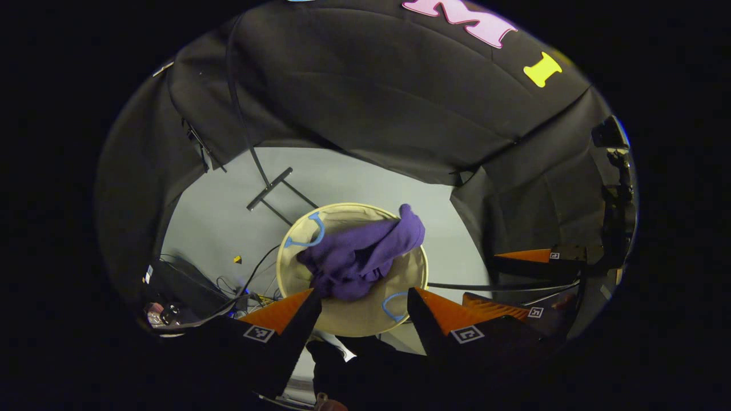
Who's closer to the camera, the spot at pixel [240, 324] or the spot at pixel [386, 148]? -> the spot at pixel [240, 324]
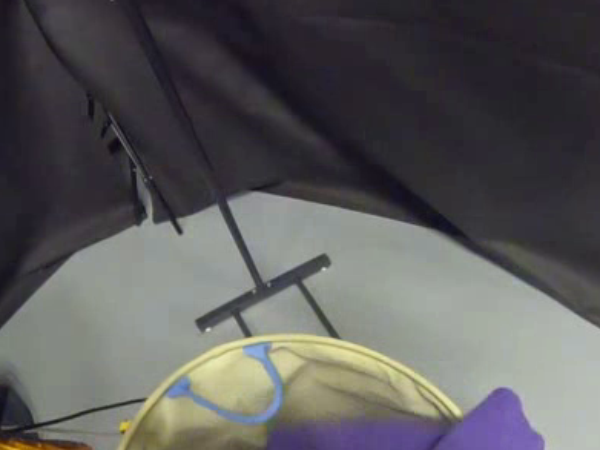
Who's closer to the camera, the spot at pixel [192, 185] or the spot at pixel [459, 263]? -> the spot at pixel [459, 263]
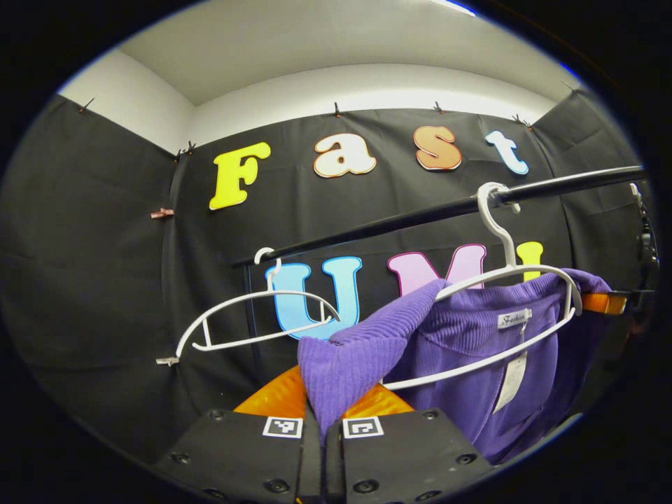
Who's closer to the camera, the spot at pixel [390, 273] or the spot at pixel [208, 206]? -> the spot at pixel [390, 273]
